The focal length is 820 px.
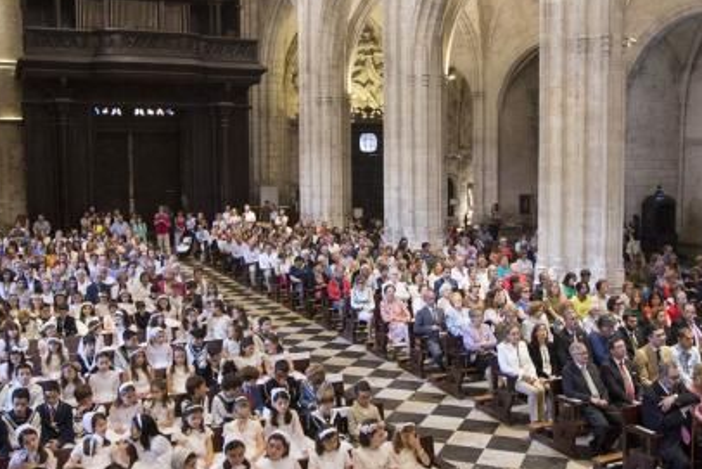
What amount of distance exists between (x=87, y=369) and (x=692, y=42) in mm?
18491

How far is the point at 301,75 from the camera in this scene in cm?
2337

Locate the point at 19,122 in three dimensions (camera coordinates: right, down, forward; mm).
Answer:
(-9755, -3335, 24370)

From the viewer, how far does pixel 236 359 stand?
9.06m

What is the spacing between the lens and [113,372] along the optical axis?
8.12 metres

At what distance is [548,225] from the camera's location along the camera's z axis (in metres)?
13.4

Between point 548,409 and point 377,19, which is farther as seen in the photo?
point 377,19

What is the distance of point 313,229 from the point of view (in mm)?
19912

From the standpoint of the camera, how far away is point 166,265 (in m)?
15.5

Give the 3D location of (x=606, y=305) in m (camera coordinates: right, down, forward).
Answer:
(3.32, 0.92, 10.61)

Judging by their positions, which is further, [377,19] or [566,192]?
[377,19]

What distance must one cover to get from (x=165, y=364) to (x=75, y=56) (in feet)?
51.6

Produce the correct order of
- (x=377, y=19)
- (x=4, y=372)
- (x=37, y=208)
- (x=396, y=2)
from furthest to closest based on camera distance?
(x=377, y=19), (x=37, y=208), (x=396, y=2), (x=4, y=372)

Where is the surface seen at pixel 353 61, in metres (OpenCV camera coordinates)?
(0.11, -5.81, 27.40)

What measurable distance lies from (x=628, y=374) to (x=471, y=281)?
4.41 metres

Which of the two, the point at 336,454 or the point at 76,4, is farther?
the point at 76,4

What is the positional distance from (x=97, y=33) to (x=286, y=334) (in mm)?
13295

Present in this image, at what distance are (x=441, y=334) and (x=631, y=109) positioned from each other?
14.2 metres

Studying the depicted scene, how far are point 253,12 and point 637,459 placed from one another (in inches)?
952

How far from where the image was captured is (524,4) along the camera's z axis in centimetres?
2283

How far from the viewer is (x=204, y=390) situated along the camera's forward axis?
24.1 ft

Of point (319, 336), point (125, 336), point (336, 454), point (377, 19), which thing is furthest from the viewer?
point (377, 19)

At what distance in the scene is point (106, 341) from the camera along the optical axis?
949cm
